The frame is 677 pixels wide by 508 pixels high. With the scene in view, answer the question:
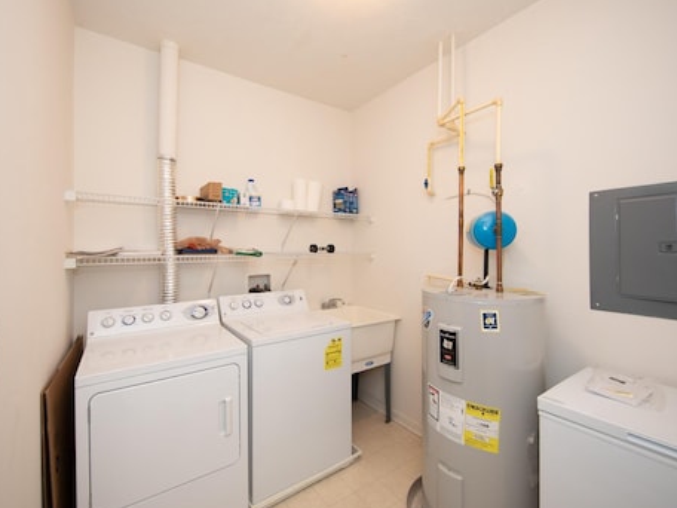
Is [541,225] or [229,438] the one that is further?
[541,225]

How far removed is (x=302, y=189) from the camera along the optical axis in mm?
2454

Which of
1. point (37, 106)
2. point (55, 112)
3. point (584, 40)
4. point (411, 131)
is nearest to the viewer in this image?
point (37, 106)

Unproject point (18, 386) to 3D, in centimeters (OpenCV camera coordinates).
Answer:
(-98, 41, 86)

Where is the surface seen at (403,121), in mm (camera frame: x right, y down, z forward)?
(509, -1096, 2484)

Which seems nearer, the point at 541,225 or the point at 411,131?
the point at 541,225

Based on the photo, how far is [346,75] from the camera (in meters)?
2.37

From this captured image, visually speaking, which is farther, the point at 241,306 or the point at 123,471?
the point at 241,306

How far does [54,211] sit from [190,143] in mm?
1059

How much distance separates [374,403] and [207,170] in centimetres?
243

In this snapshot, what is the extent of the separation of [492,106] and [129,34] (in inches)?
91.5

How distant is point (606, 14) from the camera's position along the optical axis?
1.49 m

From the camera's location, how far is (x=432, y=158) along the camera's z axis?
229 centimetres

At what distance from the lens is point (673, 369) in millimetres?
1335

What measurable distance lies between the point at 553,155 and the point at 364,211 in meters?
1.51

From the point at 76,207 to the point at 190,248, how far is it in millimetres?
705

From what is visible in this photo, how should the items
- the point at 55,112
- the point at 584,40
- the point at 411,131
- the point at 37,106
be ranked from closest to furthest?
1. the point at 37,106
2. the point at 55,112
3. the point at 584,40
4. the point at 411,131

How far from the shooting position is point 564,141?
1619 millimetres

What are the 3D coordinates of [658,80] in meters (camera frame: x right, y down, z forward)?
(1.36, -0.74, 1.36)

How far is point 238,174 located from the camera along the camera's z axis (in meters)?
2.35

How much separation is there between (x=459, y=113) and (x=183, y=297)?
220 centimetres

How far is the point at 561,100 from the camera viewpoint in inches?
64.1

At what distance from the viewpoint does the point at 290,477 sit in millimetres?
1700
